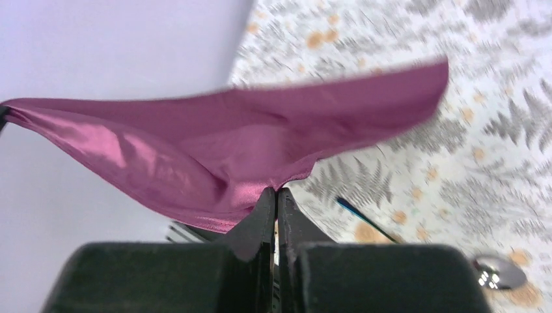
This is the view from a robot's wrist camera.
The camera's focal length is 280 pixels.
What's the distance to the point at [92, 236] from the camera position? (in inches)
Around 24.6 inches.
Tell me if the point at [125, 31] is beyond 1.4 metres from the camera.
Nope.
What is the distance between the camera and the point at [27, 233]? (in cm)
Around 53.5 centimetres.
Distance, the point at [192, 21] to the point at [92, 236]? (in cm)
Around 56.2 centimetres.
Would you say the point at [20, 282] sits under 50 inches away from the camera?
Yep.
